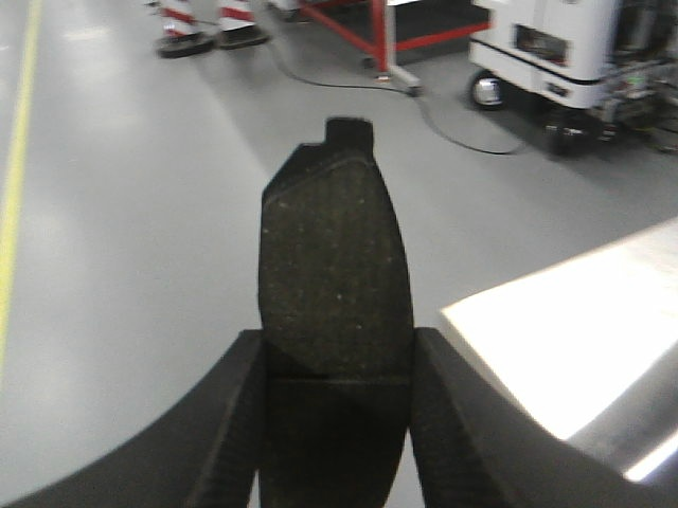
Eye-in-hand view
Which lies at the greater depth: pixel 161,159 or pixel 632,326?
pixel 161,159

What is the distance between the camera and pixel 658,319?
~0.40 m

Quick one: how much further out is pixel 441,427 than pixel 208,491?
~0.02 m

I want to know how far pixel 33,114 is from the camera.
~2.89 m

